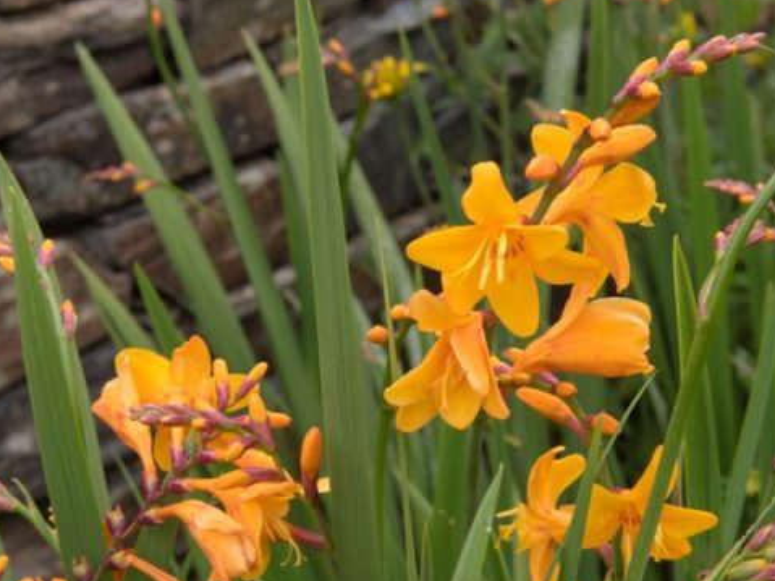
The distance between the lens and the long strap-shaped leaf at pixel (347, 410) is 31.0 in.
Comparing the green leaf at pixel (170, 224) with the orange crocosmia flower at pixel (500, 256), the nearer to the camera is the orange crocosmia flower.
